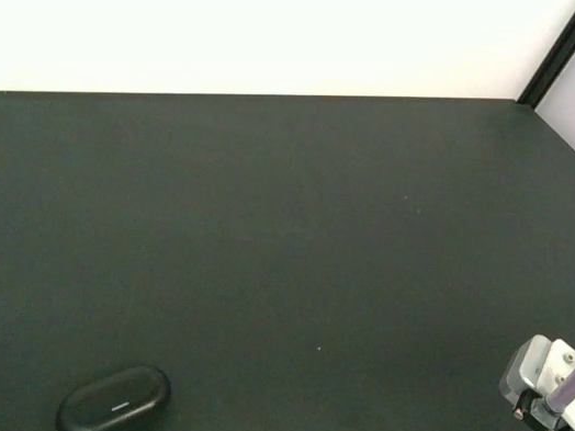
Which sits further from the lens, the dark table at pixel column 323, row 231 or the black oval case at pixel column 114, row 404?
dark table
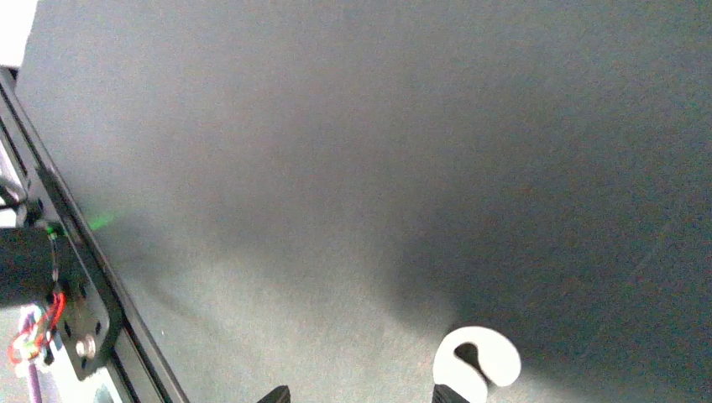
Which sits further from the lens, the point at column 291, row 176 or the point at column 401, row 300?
point at column 291, row 176
